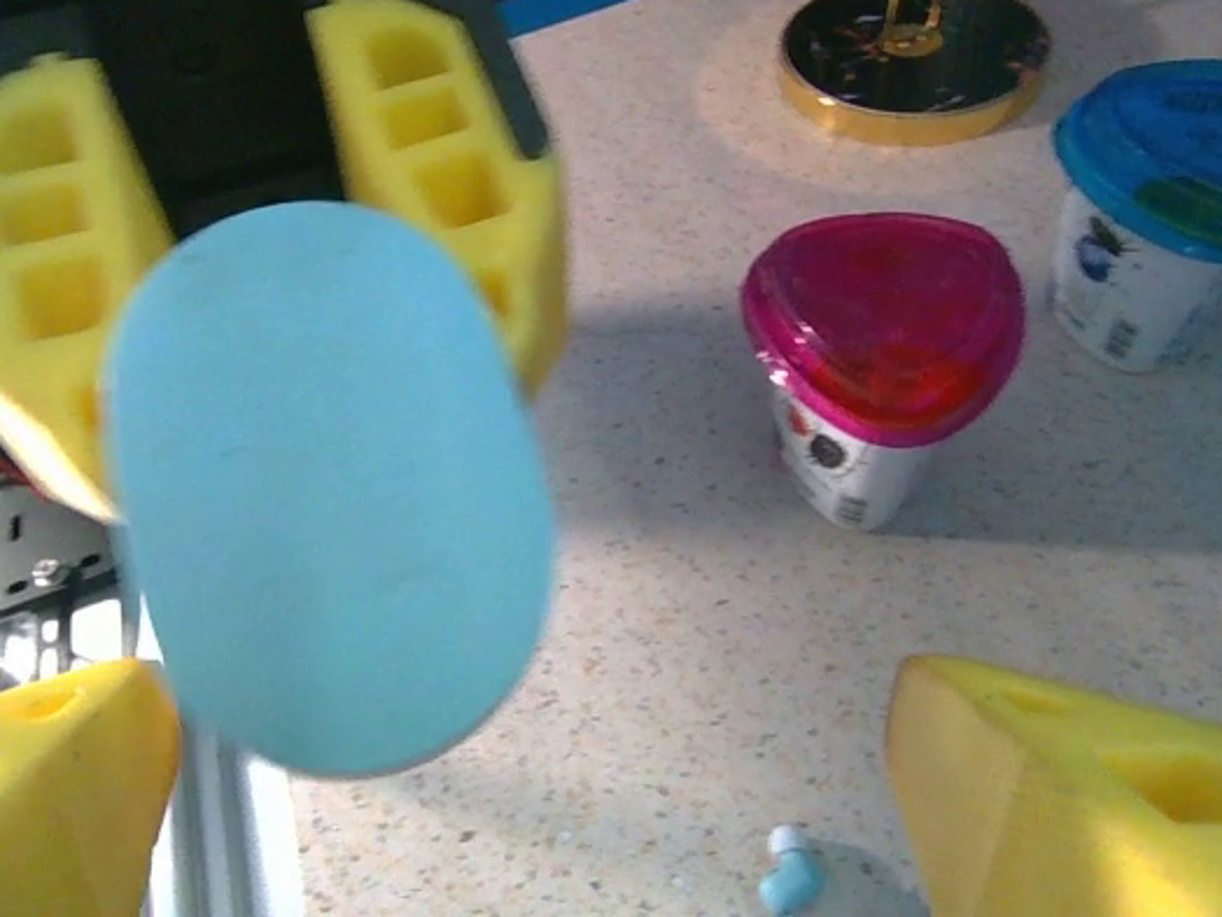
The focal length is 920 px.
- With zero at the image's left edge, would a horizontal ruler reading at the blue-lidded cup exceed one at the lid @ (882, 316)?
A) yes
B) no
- A
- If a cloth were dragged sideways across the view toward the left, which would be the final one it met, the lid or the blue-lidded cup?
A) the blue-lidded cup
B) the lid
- B
